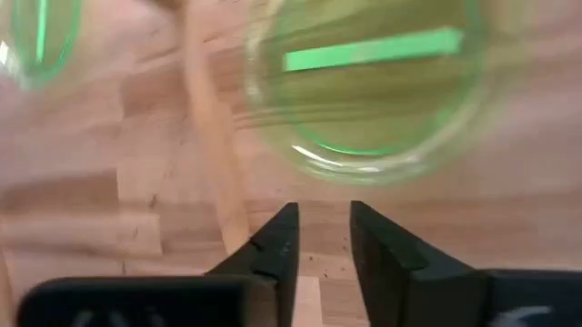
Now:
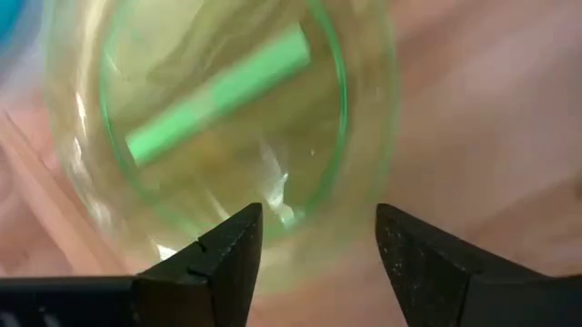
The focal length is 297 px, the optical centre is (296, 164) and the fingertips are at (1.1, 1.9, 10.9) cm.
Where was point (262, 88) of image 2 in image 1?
[411, 56]
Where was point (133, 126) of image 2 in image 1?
[297, 46]
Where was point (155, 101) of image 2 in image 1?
[324, 36]
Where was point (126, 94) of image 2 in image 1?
[305, 21]
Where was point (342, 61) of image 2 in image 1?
[479, 60]
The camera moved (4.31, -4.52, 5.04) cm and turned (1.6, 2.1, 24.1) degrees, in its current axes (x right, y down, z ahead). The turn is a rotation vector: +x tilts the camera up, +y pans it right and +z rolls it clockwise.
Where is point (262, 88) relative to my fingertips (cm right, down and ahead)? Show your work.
Match in image 1: (411, 56)
Lens distortion: small
Corrected for the turn = (411, 56) rotated by (-1.6, -2.1, -24.1) degrees = (347, 32)
Shift in x = 347 - 262 = 85 px
Pixels from centre = 347 - 296 = 51 px
Depth = (focal length * move right - pixels from centre * move ahead) / shift = (297 * 4.31 - 51 * 5.04) / 85 = (1280.07 - 257.04) / 85 = 1023.03 / 85 = 12.0 cm
Right of the camera = (x - centre x) * depth / focal length = (262 - 296) * 12.0 / 297 = -1.4 cm
Down from the camera = (y - centre y) * depth / focal length = (88 - 164) * 12.0 / 297 = -3.1 cm
From the fingertips = (right, down, depth) - fingertips = (-1.4, -3.1, 12.0) - (1.1, 1.9, 10.9) = (-2.5, -5.0, 1.1) cm
Between the fingers? no
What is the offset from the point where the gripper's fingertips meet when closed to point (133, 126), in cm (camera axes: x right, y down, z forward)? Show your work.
Match in image 1: (297, 46)
Lens distortion: small
Corrected for the turn = (297, 46) rotated by (-1.6, -2.1, -24.1) degrees = (240, 67)
Shift in x = 240 - 133 = 107 px
Pixels from centre = 240 - 296 = -56 px
Depth = (focal length * move right - pixels from centre * move ahead) / shift = (297 * 4.31 - (-56) * 5.04) / 107 = (1280.07 - (-282.24)) / 107 = 1562.31 / 107 = 14.6 cm
Right of the camera = (x - centre x) * depth / focal length = (133 - 296) * 14.6 / 297 = -8.0 cm
Down from the camera = (y - centre y) * depth / focal length = (126 - 164) * 14.6 / 297 = -1.9 cm
From the fingertips = (right, down, depth) - fingertips = (-8.0, -1.9, 14.6) - (1.1, 1.9, 10.9) = (-9.1, -3.8, 3.7) cm
Between the fingers? no
